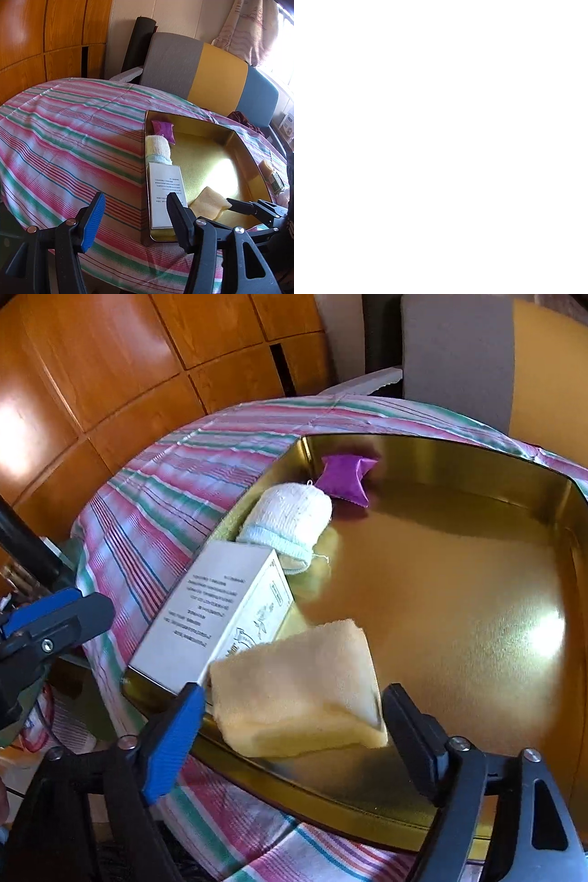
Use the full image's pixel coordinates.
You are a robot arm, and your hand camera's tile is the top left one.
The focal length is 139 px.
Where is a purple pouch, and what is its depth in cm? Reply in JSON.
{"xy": [164, 130], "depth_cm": 29.8}
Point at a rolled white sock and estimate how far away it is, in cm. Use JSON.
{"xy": [158, 149], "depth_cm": 23.6}
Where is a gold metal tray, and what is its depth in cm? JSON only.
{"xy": [249, 158], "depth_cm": 26.7}
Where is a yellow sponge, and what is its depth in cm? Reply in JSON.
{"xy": [210, 205], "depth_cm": 16.8}
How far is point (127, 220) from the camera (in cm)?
19.4
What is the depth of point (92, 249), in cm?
15.7
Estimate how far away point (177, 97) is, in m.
0.495
